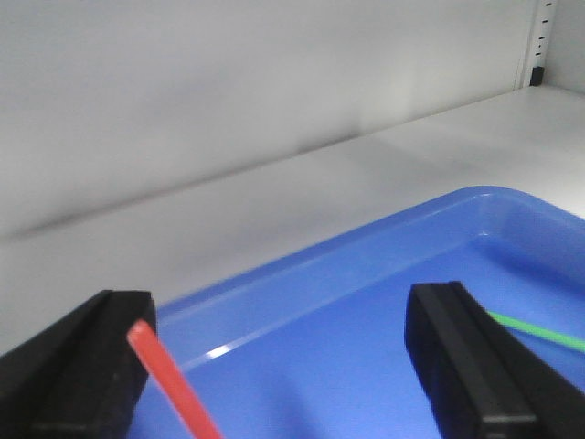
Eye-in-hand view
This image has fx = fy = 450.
How far is the spot at (568, 69) from me, looking through this camera? Write numbers in words.
=> Five hundred forty-nine millimetres.
How far does the spot at (514, 184) lie from the point of view of this shot? Write numbers in words.
=> Three hundred ninety-one millimetres.
Does the spot at (280, 128) or the spot at (35, 42) sit farther from the camera?
=> The spot at (280, 128).
What's the depth to the spot at (132, 395)? Write numbers in words.
=> Ninety millimetres.
Depth of the spot at (173, 187) from the viewer? Write numbers in words.
=> Four hundred thirty-three millimetres.
Measure the spot at (514, 184) to the spot at (280, 128), straight line. Write numbers in words.
=> Two hundred twenty-two millimetres.
The spot at (309, 18) is how far from the camera? Write numbers in words.
=> Four hundred twenty-four millimetres.
